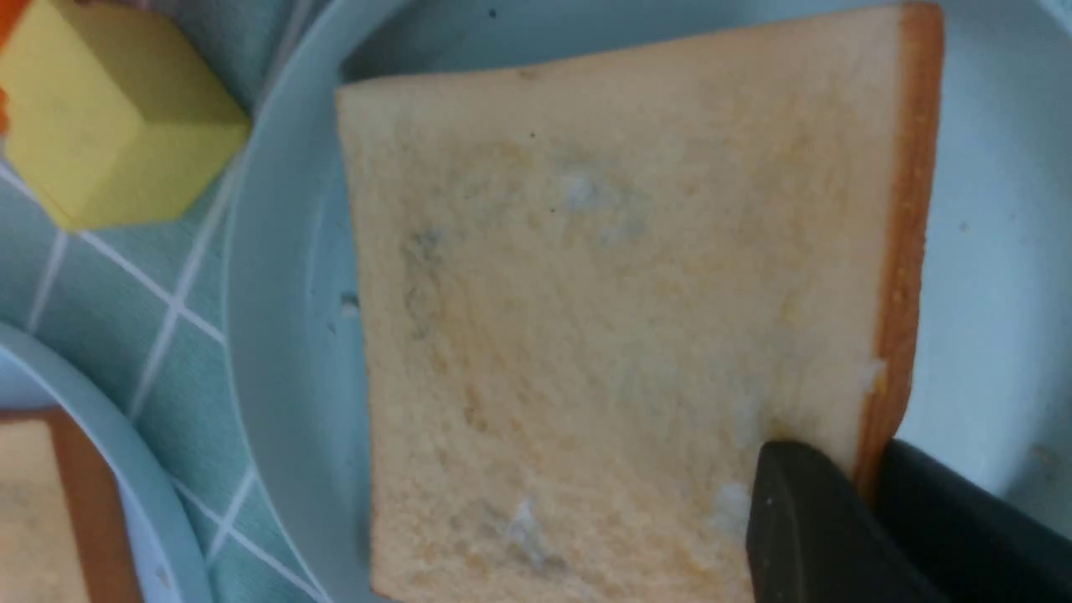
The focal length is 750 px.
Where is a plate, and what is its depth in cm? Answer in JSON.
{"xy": [988, 420], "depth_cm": 15.1}
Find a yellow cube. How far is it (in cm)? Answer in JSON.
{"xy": [128, 131], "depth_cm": 15.4}
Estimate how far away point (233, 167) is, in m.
0.19
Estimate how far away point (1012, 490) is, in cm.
15.1
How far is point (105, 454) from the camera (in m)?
0.20
